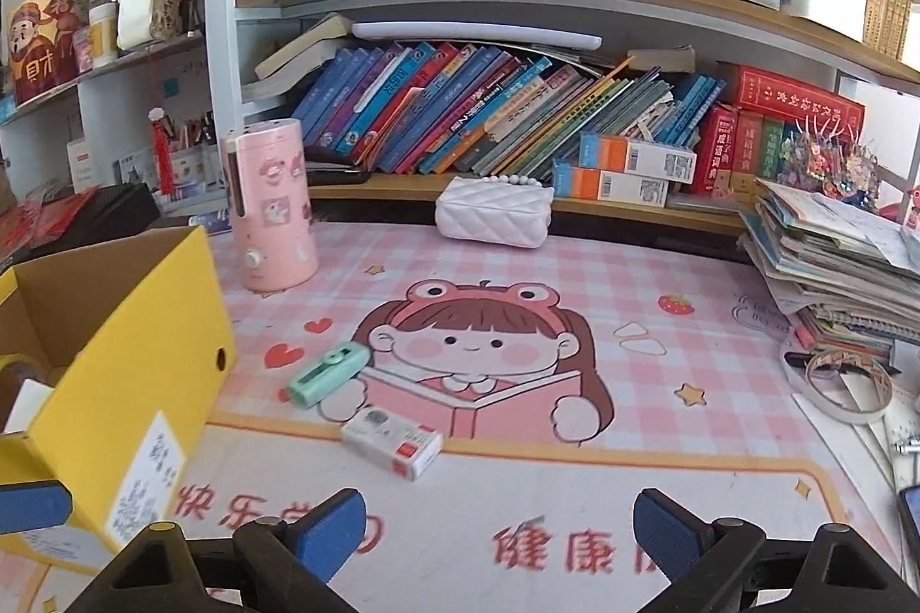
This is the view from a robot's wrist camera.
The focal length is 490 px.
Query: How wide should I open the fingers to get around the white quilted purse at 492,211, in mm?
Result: Width-wise, the white quilted purse at 492,211 comes in at 125 millimetres.
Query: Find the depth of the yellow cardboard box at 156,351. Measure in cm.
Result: The depth of the yellow cardboard box at 156,351 is 24 centimetres.
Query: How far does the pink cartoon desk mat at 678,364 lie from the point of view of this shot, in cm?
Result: The pink cartoon desk mat at 678,364 appears at a camera distance of 38 centimetres.
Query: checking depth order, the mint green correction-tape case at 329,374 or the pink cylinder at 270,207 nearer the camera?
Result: Between the mint green correction-tape case at 329,374 and the pink cylinder at 270,207, the lens is nearest to the mint green correction-tape case.
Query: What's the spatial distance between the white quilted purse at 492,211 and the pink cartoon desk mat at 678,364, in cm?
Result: The estimated distance from the pink cartoon desk mat at 678,364 to the white quilted purse at 492,211 is 26 centimetres.
